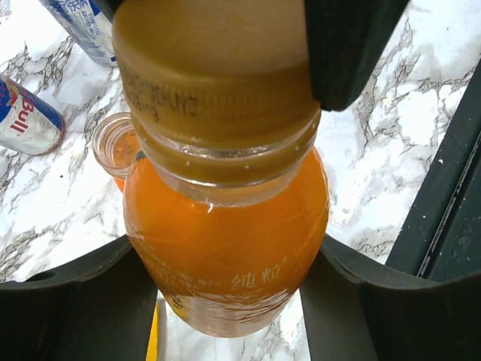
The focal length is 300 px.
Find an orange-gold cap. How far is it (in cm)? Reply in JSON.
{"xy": [214, 71], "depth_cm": 4.1}
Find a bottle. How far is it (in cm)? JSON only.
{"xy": [226, 203], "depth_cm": 6.2}
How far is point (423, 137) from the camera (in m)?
0.281
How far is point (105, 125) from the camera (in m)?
0.173
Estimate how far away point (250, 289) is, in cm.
7.6
